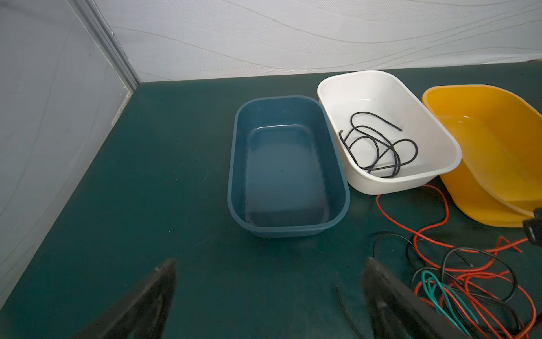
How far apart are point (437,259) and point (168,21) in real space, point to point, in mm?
Approximately 667 mm.
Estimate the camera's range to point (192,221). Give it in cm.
Somewhere near 31.0 cm.
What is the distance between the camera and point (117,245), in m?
I'd say 0.295 m.
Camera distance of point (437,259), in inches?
Maybe 10.2 in.
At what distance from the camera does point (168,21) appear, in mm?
About 450 mm.
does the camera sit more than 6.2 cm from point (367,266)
Yes.
